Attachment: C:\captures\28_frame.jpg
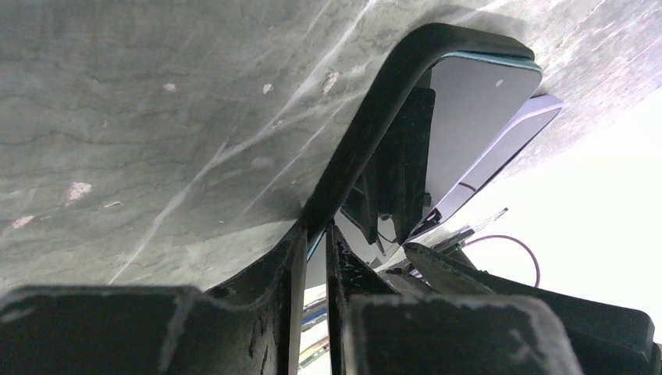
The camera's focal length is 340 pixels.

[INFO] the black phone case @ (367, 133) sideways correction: right 0.02 meters
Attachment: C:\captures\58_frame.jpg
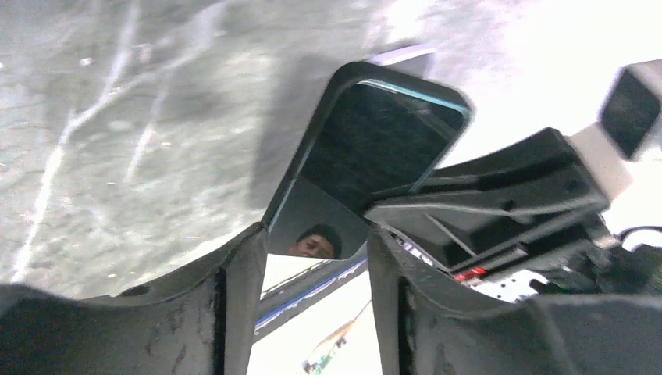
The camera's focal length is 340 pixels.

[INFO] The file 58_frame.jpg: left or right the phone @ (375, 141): right
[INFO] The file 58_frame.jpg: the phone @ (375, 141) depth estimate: 0.16 meters
